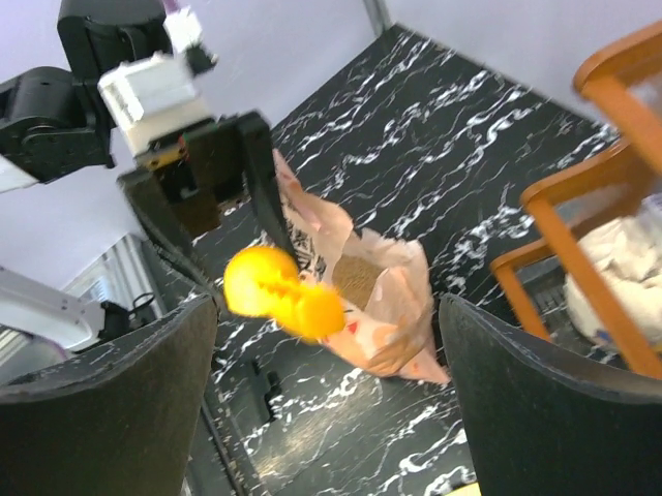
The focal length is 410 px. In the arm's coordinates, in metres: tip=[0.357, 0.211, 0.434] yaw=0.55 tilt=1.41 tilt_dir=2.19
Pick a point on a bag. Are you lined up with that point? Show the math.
Bag: at (378, 273)
Where the gripper would land if lowered vertically: (459, 430)
Offset right in the image ≈ -0.040 m
Offset up in the image ≈ 0.130 m
Image right, in the arm's axes = (cos(yaw), sin(yaw)) = (cos(0.55), sin(0.55)) = (0.853, 0.523)
Image up, in the arm's axes = (-sin(yaw), cos(yaw)) = (-0.523, 0.853)
Move = offset right * image right + offset up * image up = -0.040 * (0.853, 0.523) + 0.130 * (-0.523, 0.853) = (-0.102, 0.090) m
New position = tip + move = (0.357, 0.211) + (-0.102, 0.090) = (0.255, 0.301) m
Length of the move = sqrt((-0.102)^2 + 0.090^2) = 0.136 m
Lined up (within 0.02 m)? 0.136 >= 0.02, so no
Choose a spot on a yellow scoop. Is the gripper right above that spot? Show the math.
Yellow scoop: at (263, 286)
Where the gripper would land if lowered vertically: (459, 430)
Offset right in the image ≈ -0.082 m
Offset up in the image ≈ 0.059 m
Image right, in the arm's axes = (cos(yaw), sin(yaw)) = (cos(0.55), sin(0.55)) = (0.853, 0.523)
Image up, in the arm's axes = (-sin(yaw), cos(yaw)) = (-0.523, 0.853)
Move = offset right * image right + offset up * image up = -0.082 * (0.853, 0.523) + 0.059 * (-0.523, 0.853) = (-0.101, 0.007) m
New position = tip + move = (0.357, 0.211) + (-0.101, 0.007) = (0.256, 0.218) m
Length of the move = sqrt((-0.101)^2 + 0.007^2) = 0.101 m
Lined up (within 0.02 m)? 0.101 >= 0.02, so no
